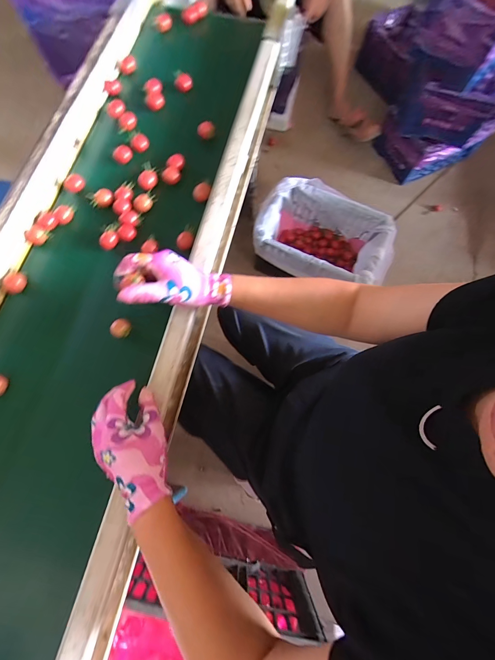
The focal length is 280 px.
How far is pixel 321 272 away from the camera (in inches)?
34.16

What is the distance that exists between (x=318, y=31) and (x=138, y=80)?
3.002ft

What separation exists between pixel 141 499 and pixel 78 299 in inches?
13.80

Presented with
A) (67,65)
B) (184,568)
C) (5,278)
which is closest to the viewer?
(184,568)

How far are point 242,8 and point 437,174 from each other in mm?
954

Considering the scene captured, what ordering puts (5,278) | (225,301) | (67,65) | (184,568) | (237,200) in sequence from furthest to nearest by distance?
(67,65), (237,200), (5,278), (225,301), (184,568)

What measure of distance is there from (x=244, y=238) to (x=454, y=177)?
2.936ft

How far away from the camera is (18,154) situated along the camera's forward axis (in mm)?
1083

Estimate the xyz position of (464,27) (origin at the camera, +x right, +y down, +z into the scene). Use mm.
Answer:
(548, -763, 717)

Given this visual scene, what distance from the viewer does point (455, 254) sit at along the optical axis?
1.11 metres

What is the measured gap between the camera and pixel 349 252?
1.00 metres

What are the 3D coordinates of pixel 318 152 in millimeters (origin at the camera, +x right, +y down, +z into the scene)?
(313, -786, 1256)

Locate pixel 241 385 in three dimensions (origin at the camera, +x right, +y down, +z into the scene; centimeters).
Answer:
(-1.2, 11.4, 58.9)

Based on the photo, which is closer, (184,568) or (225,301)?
(184,568)

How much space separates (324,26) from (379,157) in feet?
1.66

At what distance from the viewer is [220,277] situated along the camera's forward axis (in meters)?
0.40

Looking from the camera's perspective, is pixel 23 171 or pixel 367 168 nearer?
pixel 23 171

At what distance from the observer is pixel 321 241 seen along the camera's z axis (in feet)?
3.31

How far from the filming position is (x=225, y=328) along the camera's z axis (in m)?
0.61

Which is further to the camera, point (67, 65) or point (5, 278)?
point (67, 65)

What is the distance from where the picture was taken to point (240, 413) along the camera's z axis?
1.799 ft

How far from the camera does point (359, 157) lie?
1196 millimetres

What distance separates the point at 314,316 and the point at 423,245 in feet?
3.17
